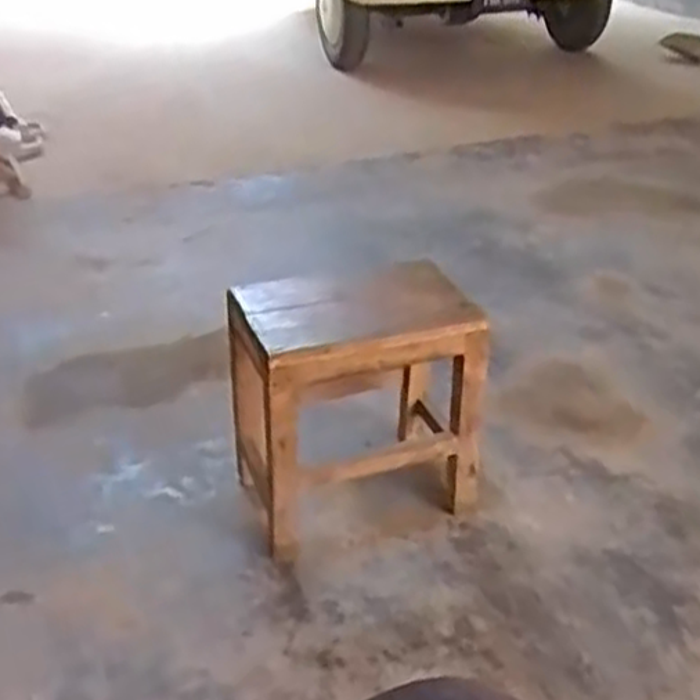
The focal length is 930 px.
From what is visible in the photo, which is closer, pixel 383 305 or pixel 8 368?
pixel 383 305

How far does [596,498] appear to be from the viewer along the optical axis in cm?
124.5

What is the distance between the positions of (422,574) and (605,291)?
82.0cm

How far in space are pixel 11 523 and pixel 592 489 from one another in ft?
2.525

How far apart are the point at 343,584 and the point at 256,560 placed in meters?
0.128

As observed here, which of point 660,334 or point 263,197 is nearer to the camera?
point 660,334

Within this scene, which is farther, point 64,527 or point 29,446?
point 29,446

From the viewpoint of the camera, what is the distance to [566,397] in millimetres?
1403

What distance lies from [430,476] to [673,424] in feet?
1.242

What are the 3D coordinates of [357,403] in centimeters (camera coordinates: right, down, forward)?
(1.1, 7.3, 127.2)

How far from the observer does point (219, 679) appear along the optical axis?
98.0 cm

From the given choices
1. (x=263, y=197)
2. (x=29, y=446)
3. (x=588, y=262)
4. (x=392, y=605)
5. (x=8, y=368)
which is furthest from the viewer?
(x=263, y=197)

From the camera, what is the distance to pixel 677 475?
1.267m

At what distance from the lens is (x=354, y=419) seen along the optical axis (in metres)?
1.293

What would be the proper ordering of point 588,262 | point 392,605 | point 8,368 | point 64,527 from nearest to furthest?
point 392,605, point 64,527, point 8,368, point 588,262

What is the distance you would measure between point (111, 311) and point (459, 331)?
2.521 ft

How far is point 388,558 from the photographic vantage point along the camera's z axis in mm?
1122

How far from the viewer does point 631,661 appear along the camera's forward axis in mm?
1025

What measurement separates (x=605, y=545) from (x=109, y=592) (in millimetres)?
608

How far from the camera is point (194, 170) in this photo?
2.767m

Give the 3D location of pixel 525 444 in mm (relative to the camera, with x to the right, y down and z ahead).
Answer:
(254, 137, 1340)

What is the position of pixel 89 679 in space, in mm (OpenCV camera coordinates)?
(-274, 347, 994)

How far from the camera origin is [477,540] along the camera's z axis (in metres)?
1.160
